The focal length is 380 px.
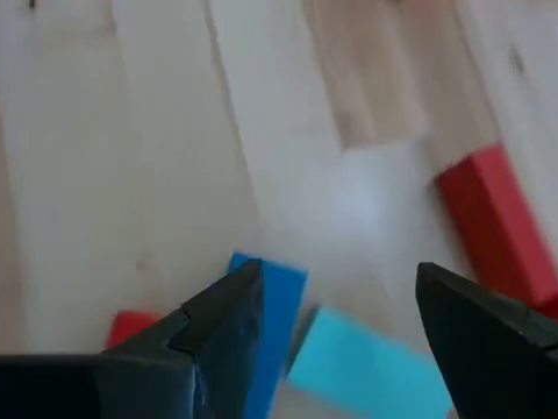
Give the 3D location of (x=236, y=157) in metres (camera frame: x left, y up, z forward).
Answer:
(0.018, 0.022, 0.167)

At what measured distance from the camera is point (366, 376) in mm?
135

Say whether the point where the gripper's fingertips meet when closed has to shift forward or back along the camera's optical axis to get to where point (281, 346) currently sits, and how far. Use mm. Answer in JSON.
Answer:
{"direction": "forward", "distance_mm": 29}

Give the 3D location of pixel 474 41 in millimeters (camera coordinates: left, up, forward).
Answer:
(-99, 85, 183)

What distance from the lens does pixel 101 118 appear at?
0.553ft

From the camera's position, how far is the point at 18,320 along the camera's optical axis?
0.151 meters

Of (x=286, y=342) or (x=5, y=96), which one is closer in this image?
(x=286, y=342)

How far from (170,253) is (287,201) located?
0.053 meters

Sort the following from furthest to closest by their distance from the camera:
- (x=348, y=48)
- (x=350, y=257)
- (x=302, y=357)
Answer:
(x=348, y=48), (x=350, y=257), (x=302, y=357)

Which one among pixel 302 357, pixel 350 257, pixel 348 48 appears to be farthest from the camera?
pixel 348 48

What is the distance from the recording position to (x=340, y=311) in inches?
6.08

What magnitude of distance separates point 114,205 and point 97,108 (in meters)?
0.044

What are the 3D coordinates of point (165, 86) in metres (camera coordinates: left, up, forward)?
(0.050, 0.055, 0.172)

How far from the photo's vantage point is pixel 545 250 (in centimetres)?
13.2

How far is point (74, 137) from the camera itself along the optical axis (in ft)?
0.545

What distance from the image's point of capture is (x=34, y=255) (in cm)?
15.6

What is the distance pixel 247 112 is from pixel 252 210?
4.5 centimetres

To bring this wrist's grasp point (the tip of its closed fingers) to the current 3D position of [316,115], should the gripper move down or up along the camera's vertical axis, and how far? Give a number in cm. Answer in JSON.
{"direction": "up", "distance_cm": 6.2}

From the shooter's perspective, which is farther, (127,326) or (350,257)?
(350,257)

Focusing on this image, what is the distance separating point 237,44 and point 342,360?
5.69 inches

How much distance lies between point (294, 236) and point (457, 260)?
0.073m

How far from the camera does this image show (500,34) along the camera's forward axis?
0.185 metres

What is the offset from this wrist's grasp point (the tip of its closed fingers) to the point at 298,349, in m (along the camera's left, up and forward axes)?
(0.012, -0.036, 0.042)

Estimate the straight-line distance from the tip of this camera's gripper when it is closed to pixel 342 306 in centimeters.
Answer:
5.2

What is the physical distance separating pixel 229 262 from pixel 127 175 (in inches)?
2.30

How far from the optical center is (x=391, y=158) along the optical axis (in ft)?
0.554

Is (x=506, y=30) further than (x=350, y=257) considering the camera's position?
Yes
